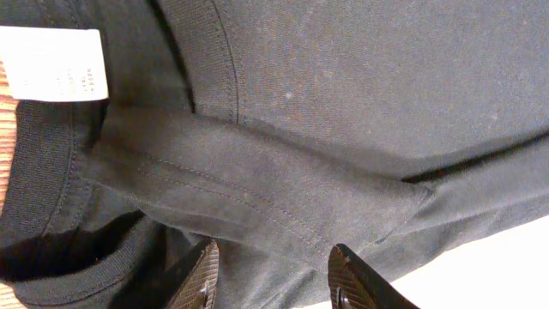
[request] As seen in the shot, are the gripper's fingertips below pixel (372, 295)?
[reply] no
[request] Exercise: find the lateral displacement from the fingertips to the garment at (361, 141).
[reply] right by 0.050 m
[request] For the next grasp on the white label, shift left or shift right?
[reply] left
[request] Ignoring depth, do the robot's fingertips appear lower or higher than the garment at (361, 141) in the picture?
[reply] lower
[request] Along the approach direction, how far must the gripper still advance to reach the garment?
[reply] about 0.077 m
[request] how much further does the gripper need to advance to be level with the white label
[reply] about 0.038 m
